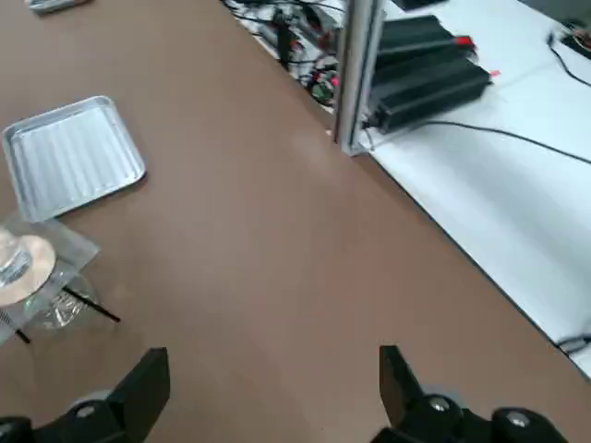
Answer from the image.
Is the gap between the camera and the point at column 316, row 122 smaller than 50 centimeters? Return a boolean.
false
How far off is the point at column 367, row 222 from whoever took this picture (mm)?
570
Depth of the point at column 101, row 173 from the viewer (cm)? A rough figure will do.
61
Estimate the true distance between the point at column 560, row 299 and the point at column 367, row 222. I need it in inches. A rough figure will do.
12
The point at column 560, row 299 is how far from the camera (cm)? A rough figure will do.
50
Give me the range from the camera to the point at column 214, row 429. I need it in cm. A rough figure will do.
41
